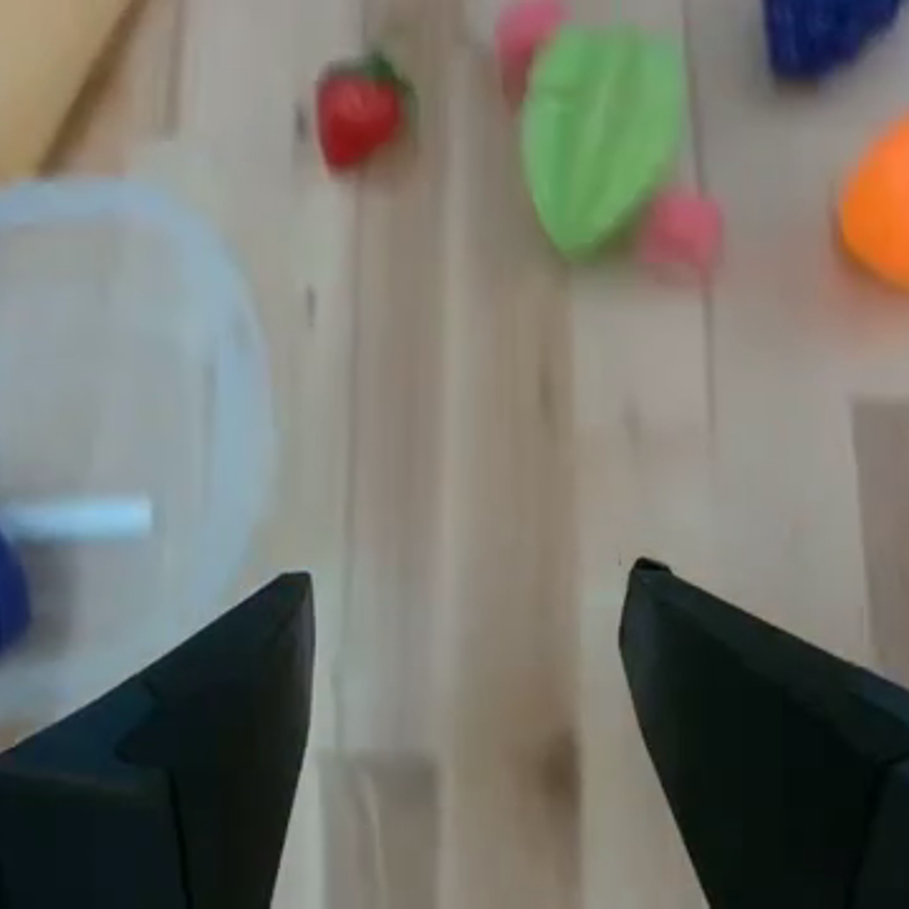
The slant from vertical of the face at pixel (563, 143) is 62°.
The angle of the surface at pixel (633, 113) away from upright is 68°.
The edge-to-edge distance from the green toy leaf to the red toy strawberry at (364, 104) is 4.4 centimetres.
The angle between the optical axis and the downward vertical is 15°.
